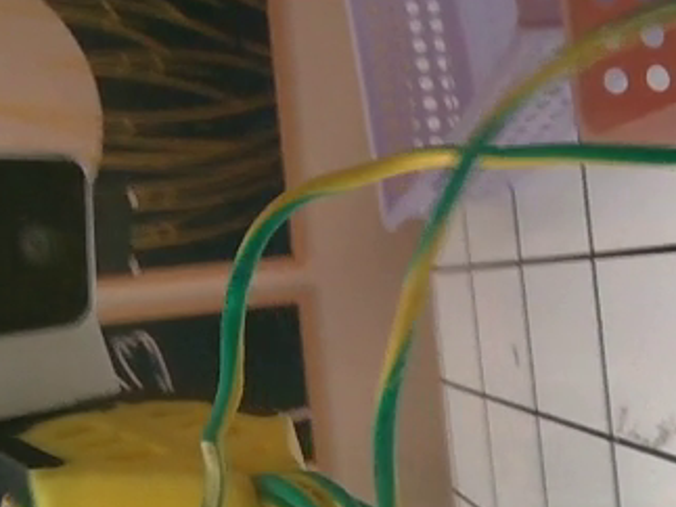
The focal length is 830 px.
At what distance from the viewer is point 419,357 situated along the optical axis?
795mm

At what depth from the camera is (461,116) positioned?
57.3 cm

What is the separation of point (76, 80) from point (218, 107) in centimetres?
12.8

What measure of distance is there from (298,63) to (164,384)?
13.03 inches

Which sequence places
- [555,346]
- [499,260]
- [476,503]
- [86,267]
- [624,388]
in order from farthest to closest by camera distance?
[476,503], [499,260], [555,346], [624,388], [86,267]

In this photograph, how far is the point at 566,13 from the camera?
0.897 ft

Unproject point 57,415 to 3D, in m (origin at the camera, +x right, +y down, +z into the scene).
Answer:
(-0.062, 0.036, 0.188)

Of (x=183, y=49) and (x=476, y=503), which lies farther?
(x=183, y=49)

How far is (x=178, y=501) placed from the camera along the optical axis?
130mm

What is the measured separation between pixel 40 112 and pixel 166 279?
0.608ft

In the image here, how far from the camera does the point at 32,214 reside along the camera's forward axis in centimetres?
19.6

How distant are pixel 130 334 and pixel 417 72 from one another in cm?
37.5

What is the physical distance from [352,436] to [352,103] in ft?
1.072

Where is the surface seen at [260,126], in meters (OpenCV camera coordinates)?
(-0.072, -0.120, 0.808)

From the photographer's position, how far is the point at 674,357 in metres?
0.370

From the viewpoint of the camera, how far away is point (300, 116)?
0.813m

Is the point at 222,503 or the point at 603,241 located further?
the point at 603,241

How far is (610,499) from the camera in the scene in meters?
0.444

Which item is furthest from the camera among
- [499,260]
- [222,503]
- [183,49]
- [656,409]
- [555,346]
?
[183,49]

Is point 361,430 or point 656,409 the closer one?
point 656,409

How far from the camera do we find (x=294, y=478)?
132 millimetres

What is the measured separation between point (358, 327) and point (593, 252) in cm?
39.6

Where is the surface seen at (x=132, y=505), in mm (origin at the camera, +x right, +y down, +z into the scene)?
(-32, 40, 131)
